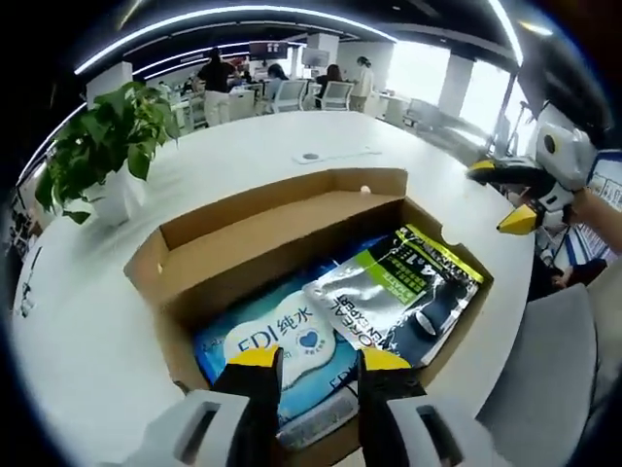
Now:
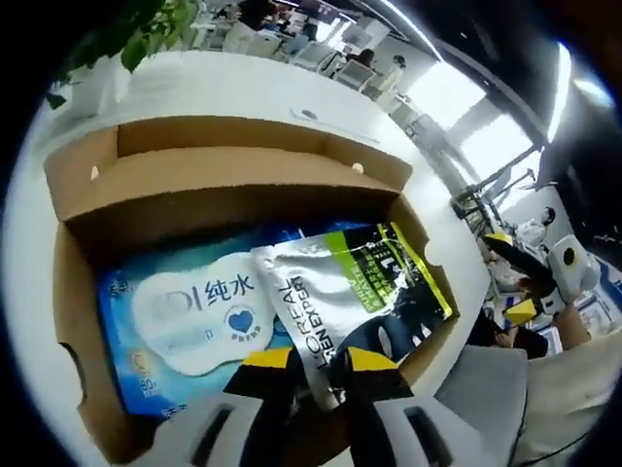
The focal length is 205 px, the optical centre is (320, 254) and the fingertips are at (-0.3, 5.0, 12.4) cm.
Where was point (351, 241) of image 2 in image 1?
[376, 254]
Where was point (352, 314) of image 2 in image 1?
[391, 309]
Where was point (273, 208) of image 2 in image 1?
[308, 252]
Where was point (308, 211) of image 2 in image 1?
[336, 244]
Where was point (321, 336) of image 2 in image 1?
[371, 333]
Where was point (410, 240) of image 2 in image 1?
[427, 233]
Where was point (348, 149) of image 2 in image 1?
[352, 176]
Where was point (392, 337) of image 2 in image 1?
[431, 317]
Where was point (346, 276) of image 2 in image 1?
[380, 282]
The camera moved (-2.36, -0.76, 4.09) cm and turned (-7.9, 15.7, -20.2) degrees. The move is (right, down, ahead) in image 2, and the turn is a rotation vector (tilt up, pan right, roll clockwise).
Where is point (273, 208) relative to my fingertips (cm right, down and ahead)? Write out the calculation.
In image 1: (308, 252)
Lens distortion: small
Without the rotation = (308, 252) rotated by (7.9, -15.7, 20.2) degrees = (257, 208)
Disparity in x = 257 - 273 = -16 px
Pixels from centre = 257 - 320 = -63 px
Depth = (focal length × move right - pixels from centre × move ahead) / disparity = (205 × (-2.36) - (-63) × 4.09) / (-16) = (-483.8 - (-257.67)) / (-16) = -226.13 / (-16) = 14.1 cm
Right of the camera ≈ -3.4 cm
Down from the camera ≈ -3.2 cm
Offset = (right, down, depth) - fingertips = (-3.4, -3.2, 14.1) - (-0.3, 5.0, 12.4) = (-3.1, -8.2, 1.7) cm
Would closing now pinch that exact spot? no
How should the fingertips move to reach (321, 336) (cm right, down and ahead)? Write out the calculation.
In image 1: (371, 333)
Lens distortion: too large to triangulate
Depth by eye ≈ 12.4 cm
Right of the camera ≈ 0.0 cm
Down from the camera ≈ 5.3 cm
Offset = (right, down, depth) - fingertips = (0.0, 5.3, 12.4) - (-0.3, 5.0, 12.4) = (0.3, 0.3, 0.0) cm
Would closing now pinch that exact spot? yes
